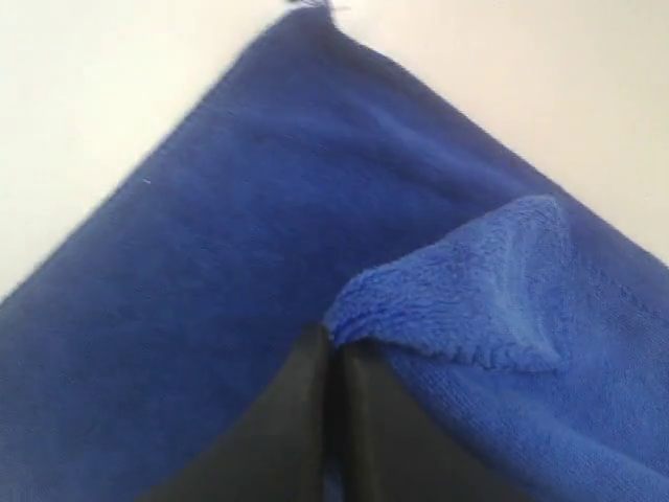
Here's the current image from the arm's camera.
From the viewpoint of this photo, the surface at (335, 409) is 11 centimeters away.
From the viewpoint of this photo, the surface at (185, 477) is 6 centimeters away.
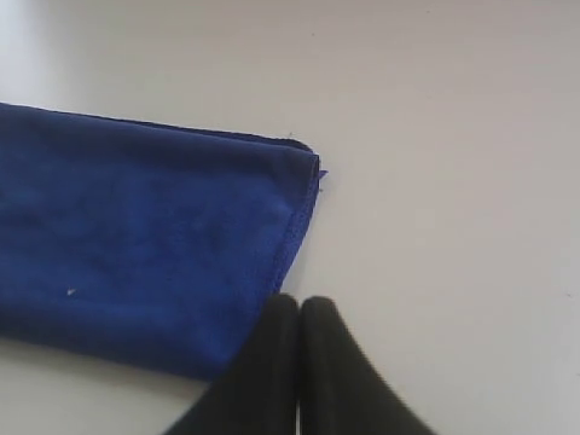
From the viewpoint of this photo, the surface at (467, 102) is 45 centimeters away.
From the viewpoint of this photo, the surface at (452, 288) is 33 centimeters away.
